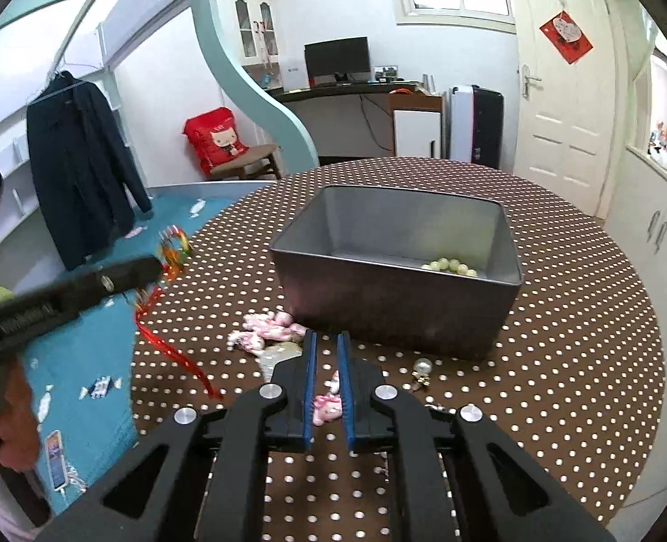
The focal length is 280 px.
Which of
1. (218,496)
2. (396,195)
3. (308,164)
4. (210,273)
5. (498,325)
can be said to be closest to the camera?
(218,496)

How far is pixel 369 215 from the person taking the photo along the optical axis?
0.225 meters

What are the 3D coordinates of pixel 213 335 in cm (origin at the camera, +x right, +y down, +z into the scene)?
(-9.4, 5.1, 19.9)

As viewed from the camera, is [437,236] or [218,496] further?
[437,236]

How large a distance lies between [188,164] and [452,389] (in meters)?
1.974

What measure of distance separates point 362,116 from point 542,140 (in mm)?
1442

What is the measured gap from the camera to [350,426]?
0.071 m

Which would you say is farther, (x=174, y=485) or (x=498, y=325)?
(x=498, y=325)

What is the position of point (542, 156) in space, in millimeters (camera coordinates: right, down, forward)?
(1539, -832, 1452)

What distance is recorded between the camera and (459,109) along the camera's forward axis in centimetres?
128.4

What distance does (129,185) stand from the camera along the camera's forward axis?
98.9 cm

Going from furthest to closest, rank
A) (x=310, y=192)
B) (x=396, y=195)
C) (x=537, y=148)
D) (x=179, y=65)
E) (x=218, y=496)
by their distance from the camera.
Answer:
(x=537, y=148)
(x=179, y=65)
(x=310, y=192)
(x=396, y=195)
(x=218, y=496)

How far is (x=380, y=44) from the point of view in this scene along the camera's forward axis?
1.507 meters

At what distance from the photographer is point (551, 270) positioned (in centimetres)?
20.5

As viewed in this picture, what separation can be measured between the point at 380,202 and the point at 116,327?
78.1 cm

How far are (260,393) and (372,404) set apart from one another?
35 mm

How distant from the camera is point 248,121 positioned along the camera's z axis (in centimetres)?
178.8

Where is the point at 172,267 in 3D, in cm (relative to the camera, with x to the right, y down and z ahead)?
(-9.3, -0.2, 14.0)

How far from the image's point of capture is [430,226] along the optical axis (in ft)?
0.690

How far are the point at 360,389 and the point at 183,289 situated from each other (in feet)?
0.751

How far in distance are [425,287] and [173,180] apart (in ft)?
6.144

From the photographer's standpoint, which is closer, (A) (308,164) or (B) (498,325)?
(B) (498,325)

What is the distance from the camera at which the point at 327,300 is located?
0.552 ft
